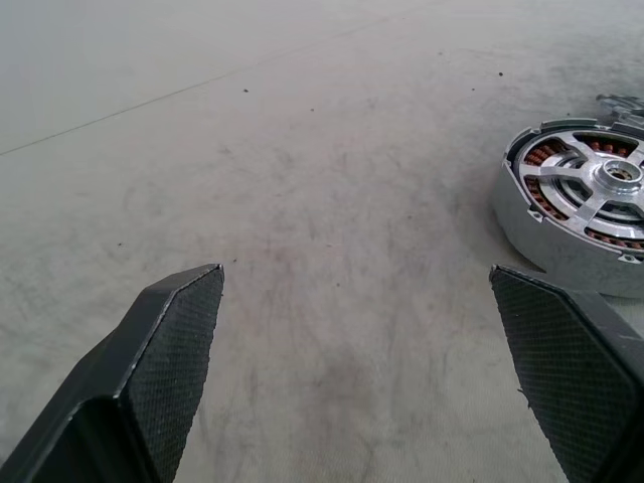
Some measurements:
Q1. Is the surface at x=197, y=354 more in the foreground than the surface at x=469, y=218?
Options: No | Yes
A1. Yes

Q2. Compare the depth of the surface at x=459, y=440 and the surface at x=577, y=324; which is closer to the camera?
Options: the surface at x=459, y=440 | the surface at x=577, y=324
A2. the surface at x=577, y=324

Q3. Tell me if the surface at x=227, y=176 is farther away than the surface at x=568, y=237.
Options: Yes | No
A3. Yes

